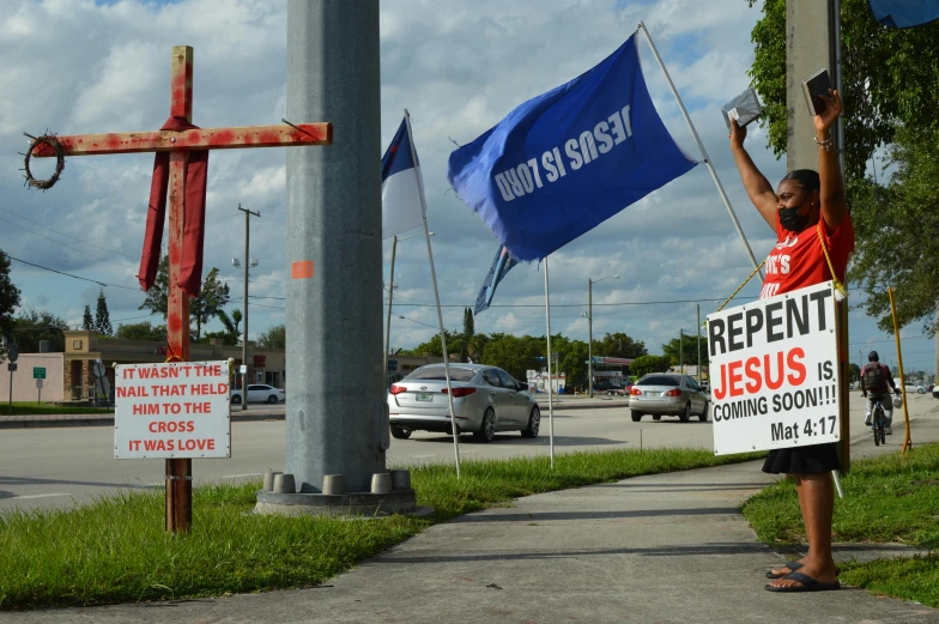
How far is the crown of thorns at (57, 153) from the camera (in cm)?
654.3
